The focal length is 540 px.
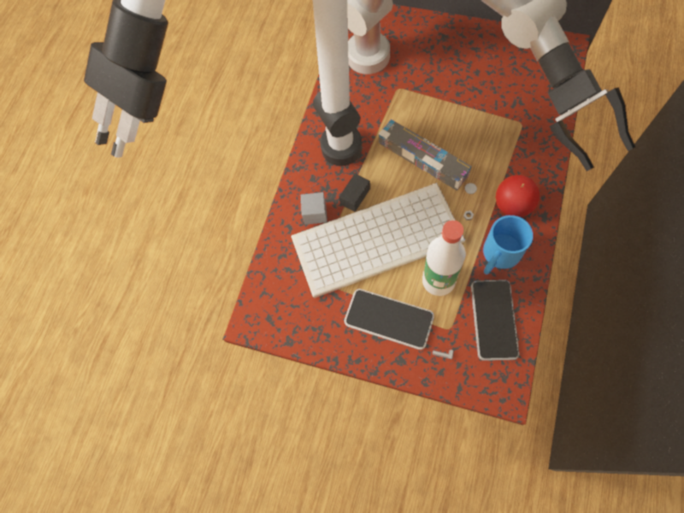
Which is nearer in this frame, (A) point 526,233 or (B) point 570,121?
(A) point 526,233

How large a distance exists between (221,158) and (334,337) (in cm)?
122.7

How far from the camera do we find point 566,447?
143.7 cm

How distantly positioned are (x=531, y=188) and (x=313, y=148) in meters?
0.437

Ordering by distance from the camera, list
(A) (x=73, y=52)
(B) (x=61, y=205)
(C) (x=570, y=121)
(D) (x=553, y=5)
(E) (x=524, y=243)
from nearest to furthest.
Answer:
(D) (x=553, y=5), (E) (x=524, y=243), (C) (x=570, y=121), (B) (x=61, y=205), (A) (x=73, y=52)

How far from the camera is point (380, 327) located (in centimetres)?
97.0

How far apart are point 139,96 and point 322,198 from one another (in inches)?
15.84

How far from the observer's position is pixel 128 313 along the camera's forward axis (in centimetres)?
182.2

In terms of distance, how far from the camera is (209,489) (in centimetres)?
160.5

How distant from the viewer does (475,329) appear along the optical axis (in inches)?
37.80

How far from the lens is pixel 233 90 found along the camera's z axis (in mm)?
2117

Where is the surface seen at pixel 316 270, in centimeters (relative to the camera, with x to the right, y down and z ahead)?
(-4.7, 2.6, 100.9)

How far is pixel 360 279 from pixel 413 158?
0.267 m

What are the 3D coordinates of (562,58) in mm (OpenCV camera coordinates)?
(354, -318, 875)

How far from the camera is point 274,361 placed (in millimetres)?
1726

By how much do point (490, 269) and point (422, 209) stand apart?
179mm

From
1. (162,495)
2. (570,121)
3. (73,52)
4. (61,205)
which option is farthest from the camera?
(73,52)

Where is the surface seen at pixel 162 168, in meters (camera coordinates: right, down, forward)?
(-0.666, -0.324, 2.015)

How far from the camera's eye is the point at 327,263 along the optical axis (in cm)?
101.6

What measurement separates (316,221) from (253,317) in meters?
0.219

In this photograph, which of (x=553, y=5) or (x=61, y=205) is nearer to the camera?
(x=553, y=5)

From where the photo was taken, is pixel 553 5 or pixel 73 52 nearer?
pixel 553 5

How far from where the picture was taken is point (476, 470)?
1567 millimetres
